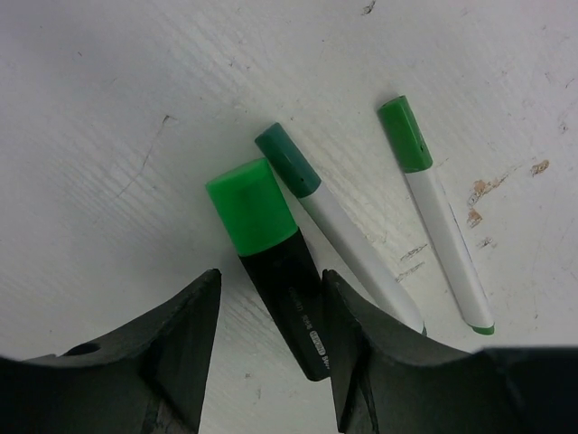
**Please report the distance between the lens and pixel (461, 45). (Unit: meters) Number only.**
0.144

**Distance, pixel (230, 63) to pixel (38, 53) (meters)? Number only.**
0.069

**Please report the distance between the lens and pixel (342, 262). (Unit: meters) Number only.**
0.161

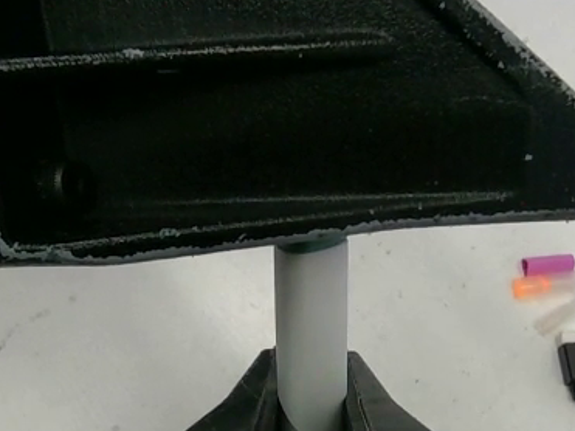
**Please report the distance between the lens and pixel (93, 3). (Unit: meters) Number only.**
0.077

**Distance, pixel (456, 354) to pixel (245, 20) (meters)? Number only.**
0.320

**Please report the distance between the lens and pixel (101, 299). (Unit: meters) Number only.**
0.398

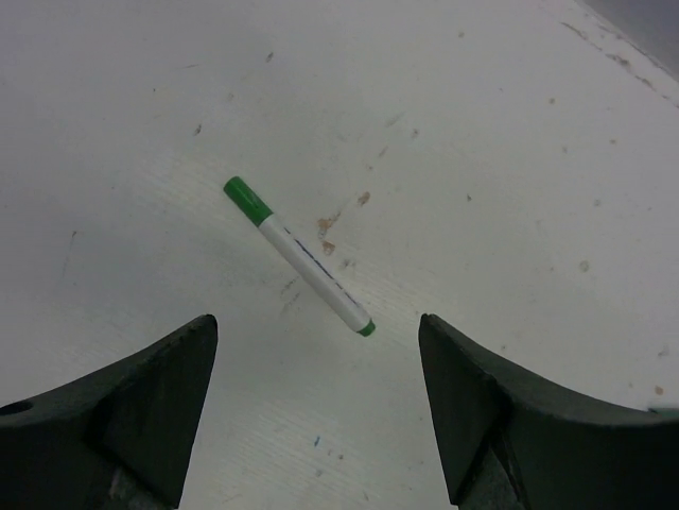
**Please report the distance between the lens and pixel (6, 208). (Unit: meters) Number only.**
0.224

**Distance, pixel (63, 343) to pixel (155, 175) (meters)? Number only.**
0.106

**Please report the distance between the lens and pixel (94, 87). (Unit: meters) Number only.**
0.233

